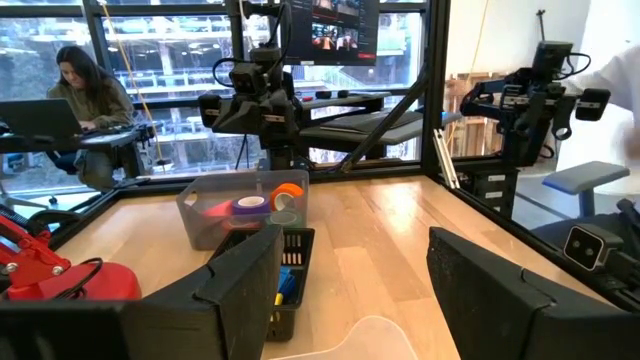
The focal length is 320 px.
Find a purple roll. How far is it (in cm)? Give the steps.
Location: (252, 205)
Opposite edges: (232, 205), (269, 205)
Apparent span = 269 - 232 = 37 px
True span ≈ 5.8 cm
Depth = focal length × true span / apparent span = 320 × 5.8 / 37 = 50.2 cm
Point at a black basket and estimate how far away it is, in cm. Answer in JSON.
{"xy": [298, 236], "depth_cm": 42.8}
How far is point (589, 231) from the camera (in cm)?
38.4
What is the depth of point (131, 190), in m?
0.73
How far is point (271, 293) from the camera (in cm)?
9.1
